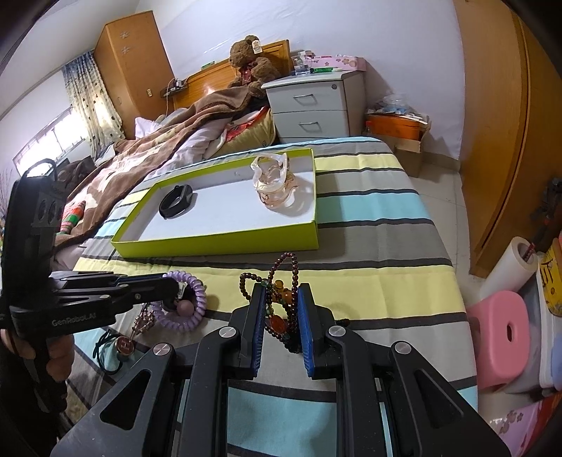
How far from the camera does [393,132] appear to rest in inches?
35.77

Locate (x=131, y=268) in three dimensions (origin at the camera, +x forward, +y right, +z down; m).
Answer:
(0.237, -0.197, 0.043)

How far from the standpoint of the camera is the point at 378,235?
0.186 meters

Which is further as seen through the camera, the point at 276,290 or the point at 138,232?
the point at 138,232

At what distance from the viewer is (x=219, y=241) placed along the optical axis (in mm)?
195

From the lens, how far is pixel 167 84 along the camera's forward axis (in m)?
1.631

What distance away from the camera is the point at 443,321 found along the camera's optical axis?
0.375ft

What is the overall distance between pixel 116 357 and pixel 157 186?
290mm

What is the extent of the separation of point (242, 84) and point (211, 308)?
130.8 cm

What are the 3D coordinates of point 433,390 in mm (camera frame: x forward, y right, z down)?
(42, 49, 49)

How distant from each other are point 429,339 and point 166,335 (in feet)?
0.698

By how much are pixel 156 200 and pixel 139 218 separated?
0.052m

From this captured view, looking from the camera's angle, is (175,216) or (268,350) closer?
(268,350)

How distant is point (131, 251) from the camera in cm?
23.6

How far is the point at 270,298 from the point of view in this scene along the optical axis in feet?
0.398

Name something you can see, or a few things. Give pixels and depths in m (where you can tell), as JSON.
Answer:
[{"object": "dark beaded bracelet", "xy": [281, 281]}, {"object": "striped quilted bed", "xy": [369, 274], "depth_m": 0.161}]

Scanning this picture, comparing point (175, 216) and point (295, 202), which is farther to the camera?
point (175, 216)

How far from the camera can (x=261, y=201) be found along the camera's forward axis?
9.62 inches
